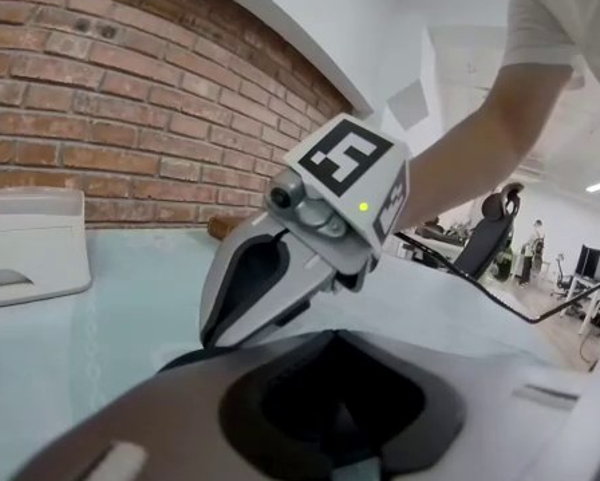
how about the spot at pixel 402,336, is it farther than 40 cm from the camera no
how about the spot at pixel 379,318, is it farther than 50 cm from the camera no
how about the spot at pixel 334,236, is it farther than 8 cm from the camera yes
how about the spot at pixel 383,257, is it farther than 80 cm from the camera no
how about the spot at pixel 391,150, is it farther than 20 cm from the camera no
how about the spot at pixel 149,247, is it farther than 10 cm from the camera yes
